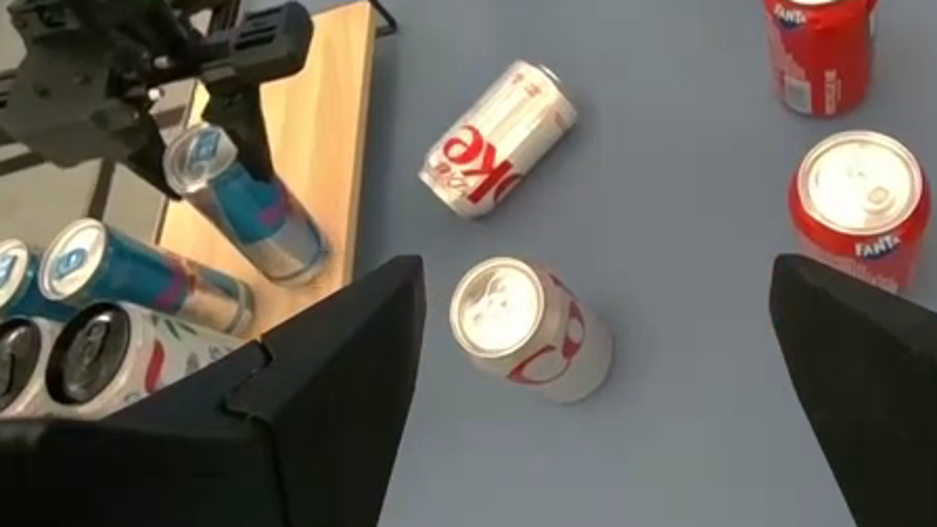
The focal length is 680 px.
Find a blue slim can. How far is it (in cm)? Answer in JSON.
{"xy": [247, 199], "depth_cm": 41.7}
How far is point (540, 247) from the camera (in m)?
0.49
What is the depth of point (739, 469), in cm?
38.2
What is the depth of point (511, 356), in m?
0.34
